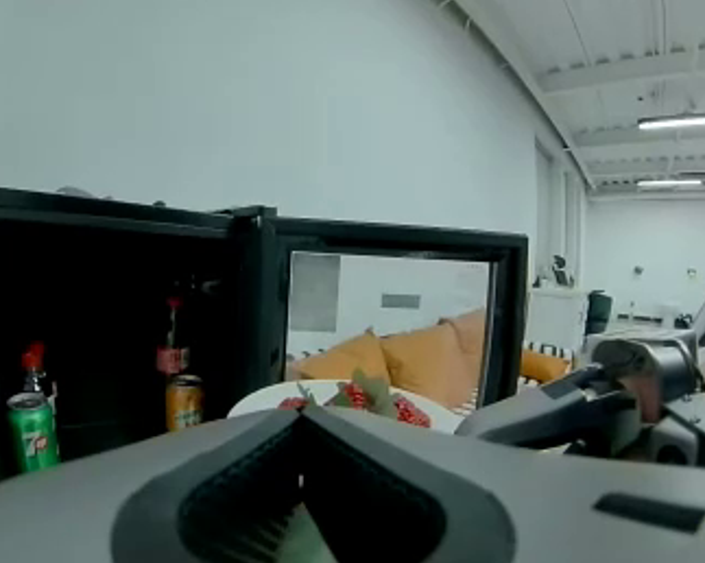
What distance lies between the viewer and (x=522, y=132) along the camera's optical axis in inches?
104.45

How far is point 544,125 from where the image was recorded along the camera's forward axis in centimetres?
314.1

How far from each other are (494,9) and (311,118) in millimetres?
1996

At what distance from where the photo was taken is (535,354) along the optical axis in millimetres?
1665

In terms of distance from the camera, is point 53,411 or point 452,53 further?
point 452,53

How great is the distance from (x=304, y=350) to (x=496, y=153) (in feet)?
7.628

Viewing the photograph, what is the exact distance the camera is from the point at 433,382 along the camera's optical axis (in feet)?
1.583

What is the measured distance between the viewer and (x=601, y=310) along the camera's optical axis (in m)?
3.654

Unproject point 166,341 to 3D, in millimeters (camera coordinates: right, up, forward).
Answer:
(-292, -104, 476)

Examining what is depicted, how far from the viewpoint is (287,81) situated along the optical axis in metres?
0.956

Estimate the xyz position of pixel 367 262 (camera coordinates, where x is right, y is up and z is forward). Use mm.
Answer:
(21, 25, 453)

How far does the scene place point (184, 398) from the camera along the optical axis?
45.0cm

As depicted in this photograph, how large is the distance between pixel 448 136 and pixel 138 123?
157.4cm

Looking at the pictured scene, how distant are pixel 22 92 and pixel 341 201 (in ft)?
3.389

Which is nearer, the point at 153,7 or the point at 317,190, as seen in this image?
the point at 153,7

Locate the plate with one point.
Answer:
(269, 398)

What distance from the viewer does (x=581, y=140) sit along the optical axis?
139.10 inches

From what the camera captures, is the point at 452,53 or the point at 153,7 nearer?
the point at 153,7
